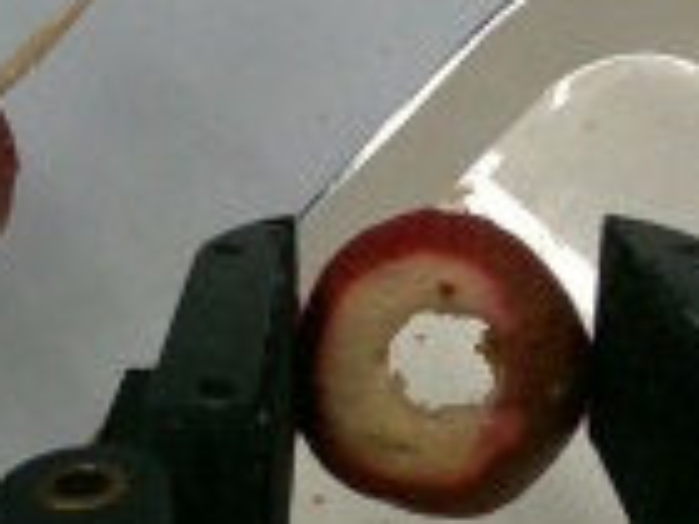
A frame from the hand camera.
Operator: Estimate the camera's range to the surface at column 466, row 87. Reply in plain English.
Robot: Depth: 19.0 centimeters.
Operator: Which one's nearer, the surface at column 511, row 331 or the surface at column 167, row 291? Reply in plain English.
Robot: the surface at column 511, row 331
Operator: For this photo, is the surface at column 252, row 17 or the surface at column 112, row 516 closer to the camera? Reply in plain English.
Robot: The surface at column 112, row 516 is closer to the camera.
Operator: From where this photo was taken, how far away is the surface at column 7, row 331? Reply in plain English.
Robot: Depth: 22.8 centimeters.
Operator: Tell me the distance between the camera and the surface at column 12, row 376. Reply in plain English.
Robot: It's about 22.3 centimeters away.
